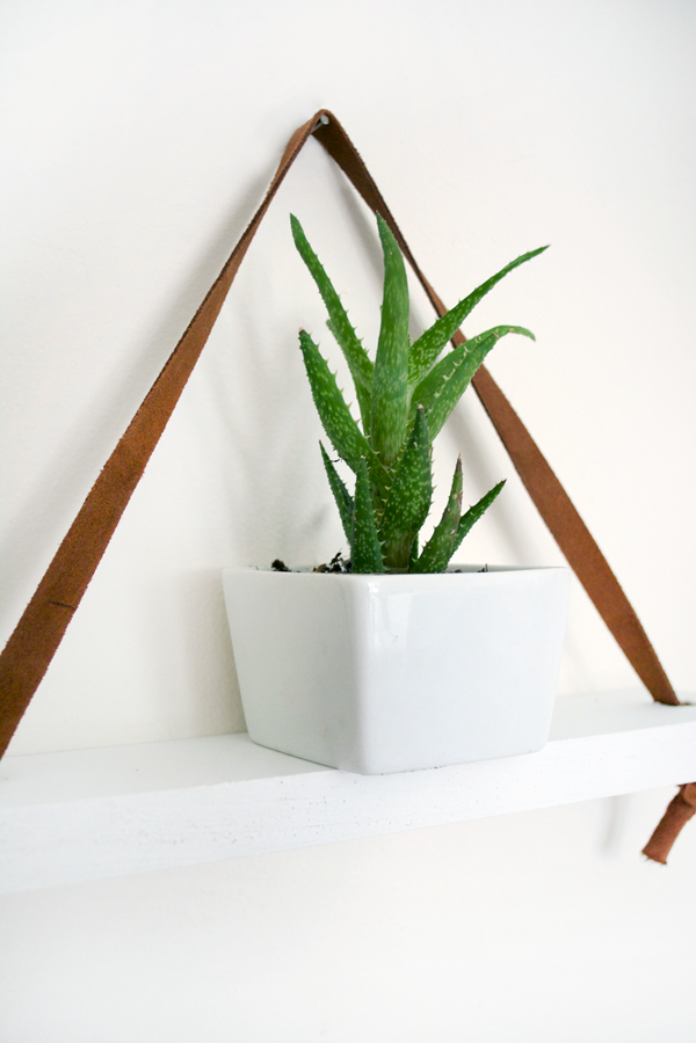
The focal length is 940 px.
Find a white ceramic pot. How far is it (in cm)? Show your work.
Pixel: (399, 663)
Endpoints: (237, 663), (559, 663)
Size in the image = 559 - 237 = 322 px
Actual size ≈ 11.0 cm
Distance = focal length * actual size / size in the image = 940 * 11.0 / 322 = 32.1 cm
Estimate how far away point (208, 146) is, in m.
0.400
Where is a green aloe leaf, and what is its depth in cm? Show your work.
Pixel: (391, 356)
Endpoints: (386, 224), (389, 465)
Size in the image = sqrt((389 - 386)^2 + (465 - 224)^2) = 241 px
Actual size ≈ 8.5 cm
Distance = focal length * actual size / size in the image = 940 * 8.5 / 241 = 33.2 cm
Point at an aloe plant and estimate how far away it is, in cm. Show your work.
Pixel: (398, 416)
Endpoints: (381, 218), (401, 569)
Size in the image = sqrt((401 - 381)^2 + (569 - 218)^2) = 352 px
Actual size ≈ 12.8 cm
Distance = focal length * actual size / size in the image = 940 * 12.8 / 352 = 34.2 cm
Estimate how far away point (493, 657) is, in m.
0.325
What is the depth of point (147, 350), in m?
0.382
